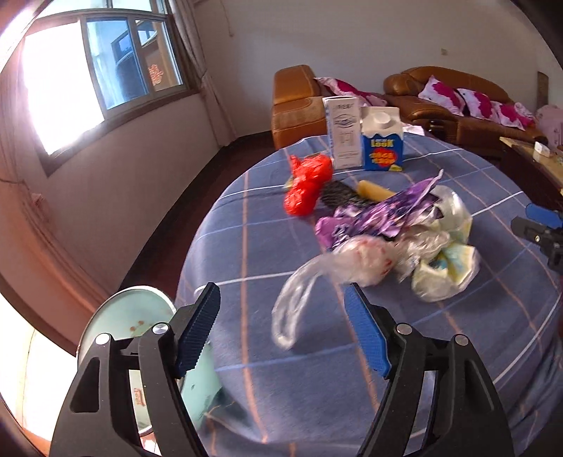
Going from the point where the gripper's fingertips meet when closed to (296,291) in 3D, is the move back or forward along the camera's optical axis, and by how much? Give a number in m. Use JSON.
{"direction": "forward", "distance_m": 0.040}

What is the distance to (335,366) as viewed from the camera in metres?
0.132

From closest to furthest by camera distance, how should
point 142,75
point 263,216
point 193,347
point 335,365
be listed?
1. point 193,347
2. point 335,365
3. point 263,216
4. point 142,75

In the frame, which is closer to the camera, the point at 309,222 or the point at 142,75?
the point at 309,222

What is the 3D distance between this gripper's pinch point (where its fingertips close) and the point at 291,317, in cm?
5.0

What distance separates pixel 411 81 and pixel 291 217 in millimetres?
2362

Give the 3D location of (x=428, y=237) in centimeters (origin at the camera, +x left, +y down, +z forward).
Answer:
(-12.6, 0.5, 15.6)

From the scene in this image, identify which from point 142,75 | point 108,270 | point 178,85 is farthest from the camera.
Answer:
point 178,85

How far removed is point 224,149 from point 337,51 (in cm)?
171.5

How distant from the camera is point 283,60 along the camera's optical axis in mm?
1816

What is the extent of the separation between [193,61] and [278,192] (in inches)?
89.21

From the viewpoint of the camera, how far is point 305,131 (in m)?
1.008

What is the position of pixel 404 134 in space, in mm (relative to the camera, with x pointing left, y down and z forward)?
(-282, -223, 409)

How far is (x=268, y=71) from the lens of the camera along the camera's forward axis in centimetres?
190.2

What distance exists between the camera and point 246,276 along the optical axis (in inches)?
8.54

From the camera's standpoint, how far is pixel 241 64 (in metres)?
1.841

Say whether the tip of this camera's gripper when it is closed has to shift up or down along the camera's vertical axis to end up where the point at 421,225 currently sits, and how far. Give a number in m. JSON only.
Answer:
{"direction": "up", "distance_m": 0.040}

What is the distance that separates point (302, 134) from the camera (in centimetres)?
101.7

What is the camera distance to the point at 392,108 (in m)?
0.284

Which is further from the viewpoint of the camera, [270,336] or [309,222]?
[309,222]

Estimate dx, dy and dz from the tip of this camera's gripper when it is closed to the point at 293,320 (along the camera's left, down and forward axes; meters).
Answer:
(-0.010, 0.037, 0.034)

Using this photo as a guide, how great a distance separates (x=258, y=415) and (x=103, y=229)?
121.5cm

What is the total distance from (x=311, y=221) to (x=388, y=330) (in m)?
0.207

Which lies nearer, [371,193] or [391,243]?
[391,243]

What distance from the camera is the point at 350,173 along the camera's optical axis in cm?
34.0

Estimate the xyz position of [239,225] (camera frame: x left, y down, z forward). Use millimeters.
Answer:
(56, -7, 284)

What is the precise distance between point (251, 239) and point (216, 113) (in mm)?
2272
